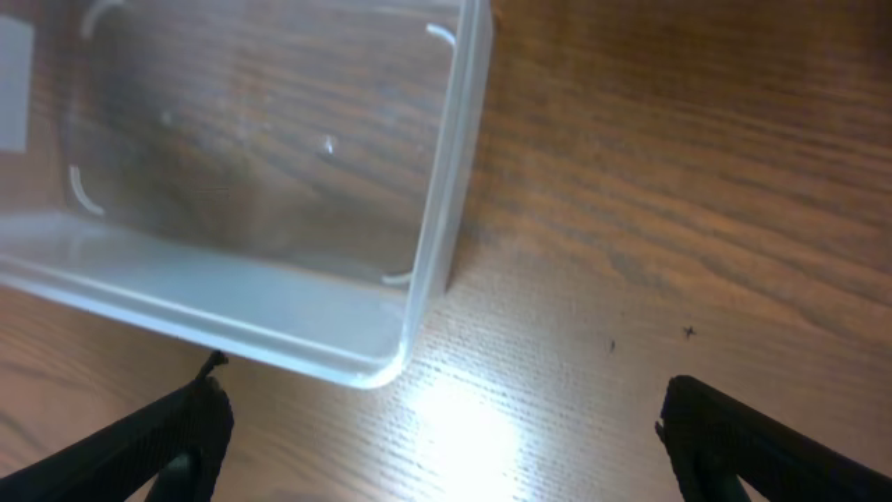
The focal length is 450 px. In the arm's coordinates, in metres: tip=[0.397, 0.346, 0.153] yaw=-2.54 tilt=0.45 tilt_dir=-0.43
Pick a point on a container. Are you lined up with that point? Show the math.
Container: at (240, 133)
Going straight down, the gripper lands at: (514, 299)
Error right in the picture ≈ -0.173 m
Error up in the picture ≈ 0.101 m
Picture right, in the arm's axes = (cos(yaw), sin(yaw)) = (cos(-2.54), sin(-2.54)) = (-0.824, -0.566)
Picture up, in the arm's axes = (-sin(yaw), cos(yaw)) = (0.566, -0.824)
Move = error right * picture right + error up * picture up = -0.173 * (-0.824, -0.566) + 0.101 * (0.566, -0.824) = (0.200, 0.015) m
New position = tip + move = (0.397, 0.346) + (0.200, 0.015) = (0.597, 0.361) m
Length of the move = sqrt(0.200^2 + 0.015^2) = 0.201 m
Lined up (within 0.02 m)? 0.201 >= 0.02, so no
